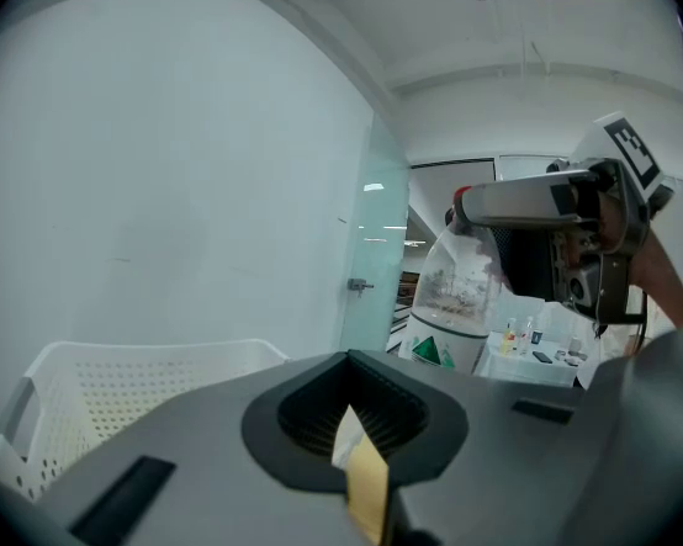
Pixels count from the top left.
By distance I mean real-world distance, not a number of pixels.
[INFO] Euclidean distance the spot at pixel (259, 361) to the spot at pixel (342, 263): 1.00 metres.
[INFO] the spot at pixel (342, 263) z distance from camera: 1.28 metres.
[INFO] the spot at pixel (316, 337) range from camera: 1.18 metres.
